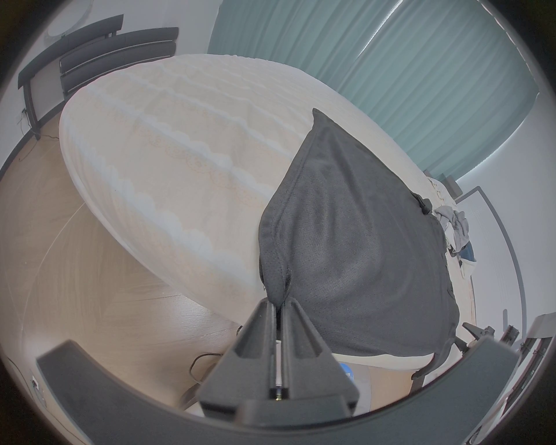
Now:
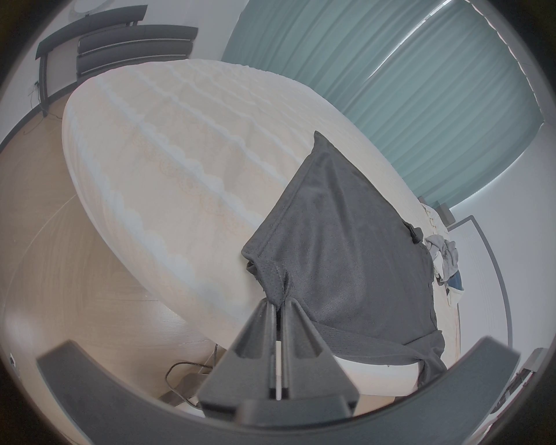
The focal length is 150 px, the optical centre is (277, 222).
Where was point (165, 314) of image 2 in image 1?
[184, 308]
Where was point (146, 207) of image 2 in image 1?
[156, 188]
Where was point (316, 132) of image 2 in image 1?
[314, 109]
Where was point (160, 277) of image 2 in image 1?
[177, 255]
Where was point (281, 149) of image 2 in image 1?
[282, 126]
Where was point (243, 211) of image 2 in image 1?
[253, 183]
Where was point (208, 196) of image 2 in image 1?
[217, 172]
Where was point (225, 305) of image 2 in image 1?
[246, 275]
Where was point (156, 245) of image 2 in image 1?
[170, 223]
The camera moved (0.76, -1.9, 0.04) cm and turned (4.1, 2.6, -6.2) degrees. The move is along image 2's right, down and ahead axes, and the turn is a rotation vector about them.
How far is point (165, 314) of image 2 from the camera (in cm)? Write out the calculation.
In image 1: (184, 308)
Lens distortion: too large to triangulate
Depth by eye: about 35.3 cm
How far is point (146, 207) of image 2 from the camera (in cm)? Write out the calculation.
In image 1: (156, 188)
Lens distortion: too large to triangulate
Depth by eye: about 10.1 cm
